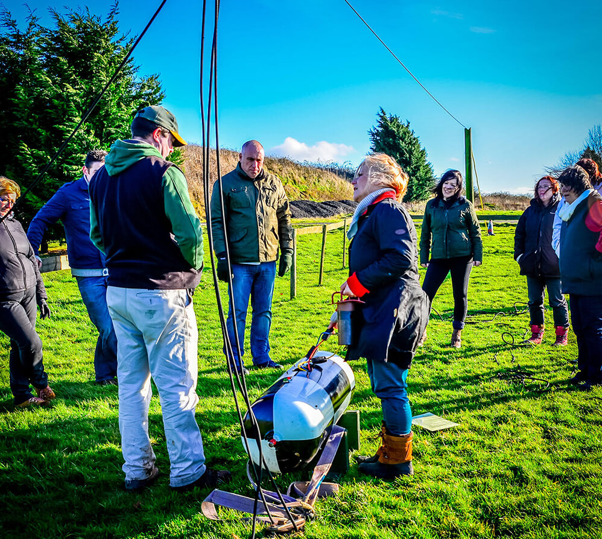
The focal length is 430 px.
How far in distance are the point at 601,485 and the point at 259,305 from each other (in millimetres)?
3542

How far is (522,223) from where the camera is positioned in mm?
6234

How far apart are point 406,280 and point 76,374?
13.6ft

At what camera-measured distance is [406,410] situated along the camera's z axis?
2.96 m

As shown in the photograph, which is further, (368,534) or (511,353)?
(511,353)

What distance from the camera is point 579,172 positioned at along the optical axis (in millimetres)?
4523

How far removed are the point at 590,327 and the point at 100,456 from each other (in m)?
4.67

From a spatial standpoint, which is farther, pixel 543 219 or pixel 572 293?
pixel 543 219

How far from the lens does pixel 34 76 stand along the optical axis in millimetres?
11117

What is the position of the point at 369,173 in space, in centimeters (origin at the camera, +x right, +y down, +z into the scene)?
(49, -69, 309)

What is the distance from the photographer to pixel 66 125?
10.9 meters

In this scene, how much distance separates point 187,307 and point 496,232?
824 inches

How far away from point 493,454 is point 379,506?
1.14m

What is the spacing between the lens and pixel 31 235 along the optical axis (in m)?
4.49

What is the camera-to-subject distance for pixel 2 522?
2.62 meters

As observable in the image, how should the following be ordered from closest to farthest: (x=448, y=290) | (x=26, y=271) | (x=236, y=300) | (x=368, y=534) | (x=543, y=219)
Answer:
(x=368, y=534) < (x=26, y=271) < (x=236, y=300) < (x=543, y=219) < (x=448, y=290)

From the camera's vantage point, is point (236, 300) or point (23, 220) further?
point (23, 220)

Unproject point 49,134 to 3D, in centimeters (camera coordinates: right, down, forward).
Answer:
(-637, -343, 1095)

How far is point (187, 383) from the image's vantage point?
9.21ft

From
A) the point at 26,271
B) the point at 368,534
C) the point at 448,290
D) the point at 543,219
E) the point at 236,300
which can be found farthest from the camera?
the point at 448,290

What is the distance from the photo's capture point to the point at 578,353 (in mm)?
5301

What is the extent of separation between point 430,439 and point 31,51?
42.5 feet

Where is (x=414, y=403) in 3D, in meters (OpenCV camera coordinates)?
(1.10, 1.31, 4.22)
